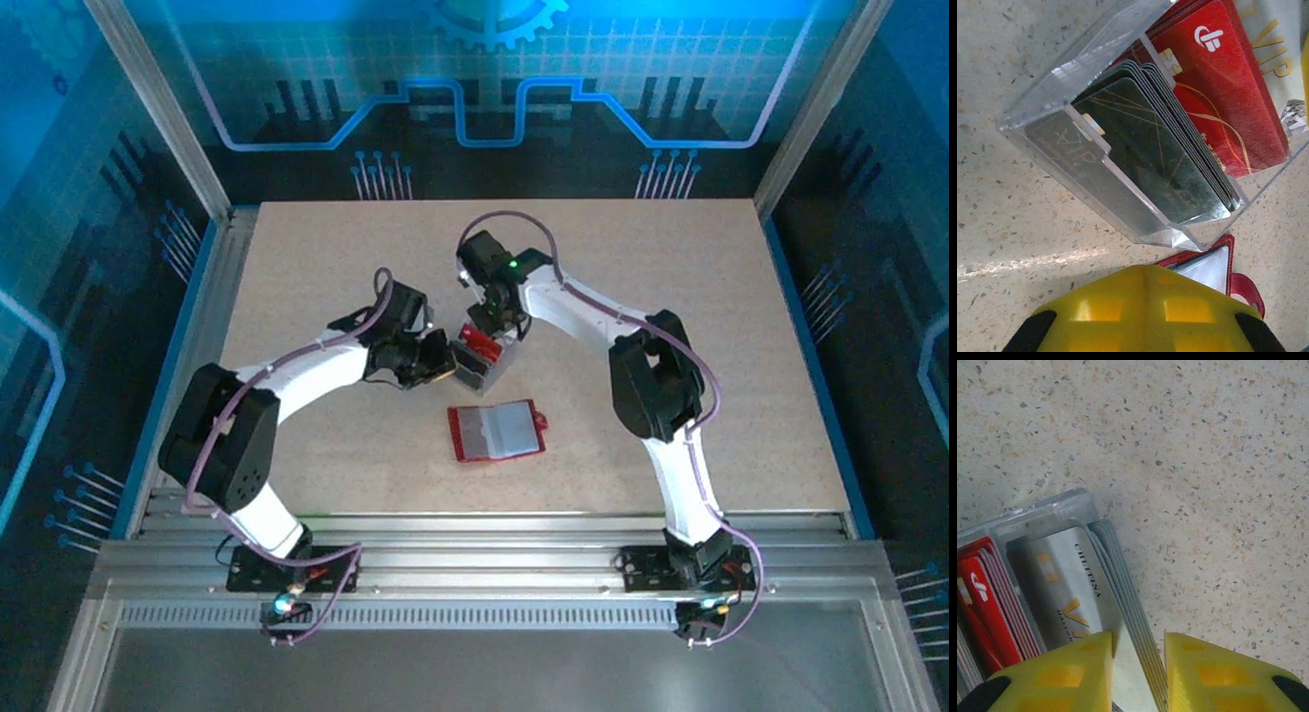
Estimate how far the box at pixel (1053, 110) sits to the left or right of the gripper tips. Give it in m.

Left by 0.031 m.

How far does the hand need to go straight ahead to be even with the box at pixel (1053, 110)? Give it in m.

0.026 m.

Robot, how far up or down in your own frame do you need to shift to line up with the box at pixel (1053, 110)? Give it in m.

Up by 0.049 m.

